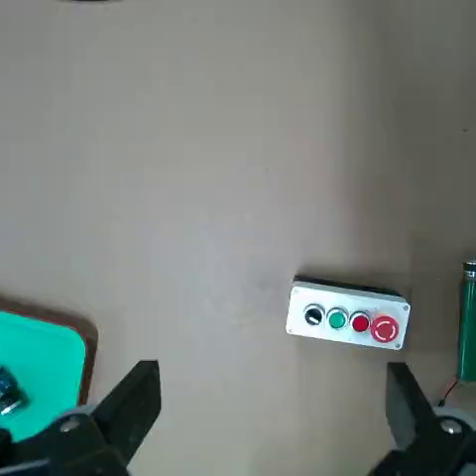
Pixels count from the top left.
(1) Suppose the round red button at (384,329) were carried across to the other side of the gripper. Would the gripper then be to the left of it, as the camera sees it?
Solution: no
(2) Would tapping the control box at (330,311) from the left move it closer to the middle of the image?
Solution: no
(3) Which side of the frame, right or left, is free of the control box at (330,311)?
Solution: left
